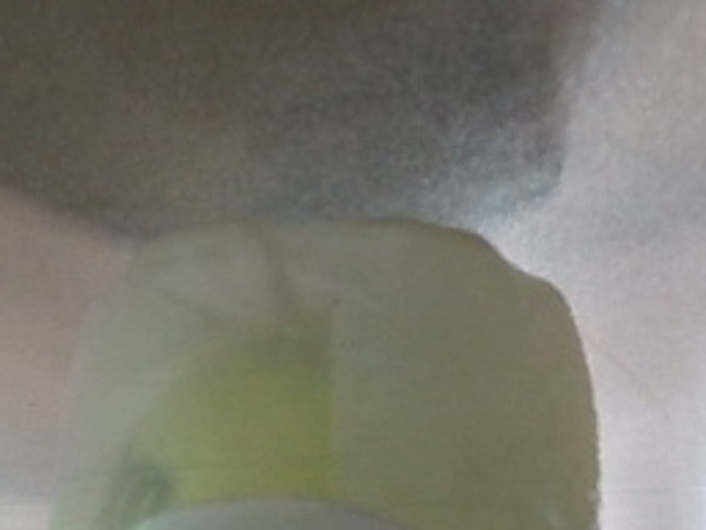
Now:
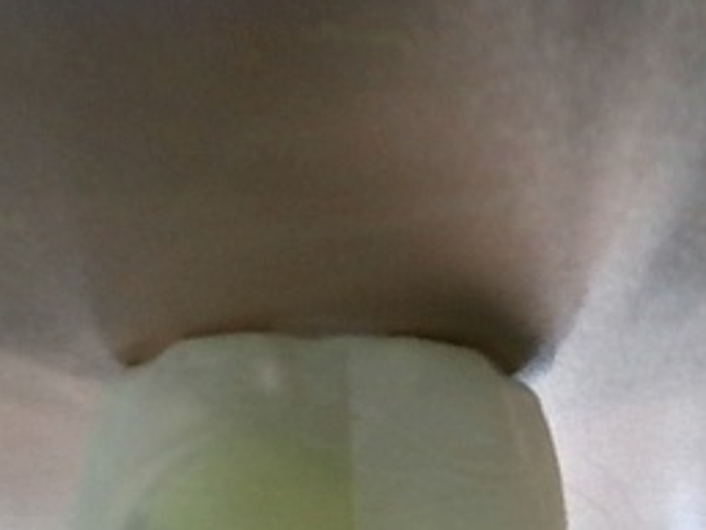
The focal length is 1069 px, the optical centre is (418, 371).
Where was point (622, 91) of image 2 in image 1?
out of view
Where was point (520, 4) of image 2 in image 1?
out of view
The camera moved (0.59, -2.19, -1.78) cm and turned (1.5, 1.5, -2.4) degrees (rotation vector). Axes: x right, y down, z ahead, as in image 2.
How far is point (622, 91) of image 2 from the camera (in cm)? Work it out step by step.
Same point in image 1: out of view, so can't triangulate
Estimated depth ≈ 7.8 cm
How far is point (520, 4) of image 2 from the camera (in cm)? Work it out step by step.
Same point in image 1: out of view, so can't triangulate
Estimated depth ≈ 6.7 cm
